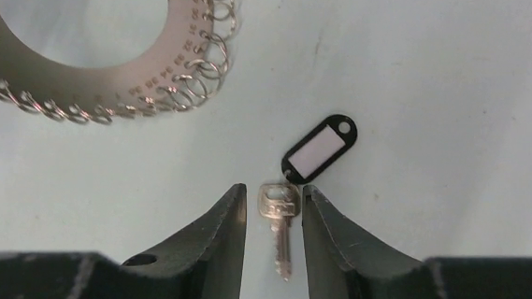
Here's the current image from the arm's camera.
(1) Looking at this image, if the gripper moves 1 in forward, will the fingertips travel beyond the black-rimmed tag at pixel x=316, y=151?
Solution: No.
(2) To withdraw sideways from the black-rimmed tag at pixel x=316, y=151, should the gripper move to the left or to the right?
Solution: left
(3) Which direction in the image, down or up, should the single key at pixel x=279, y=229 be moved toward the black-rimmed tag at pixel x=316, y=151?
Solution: up
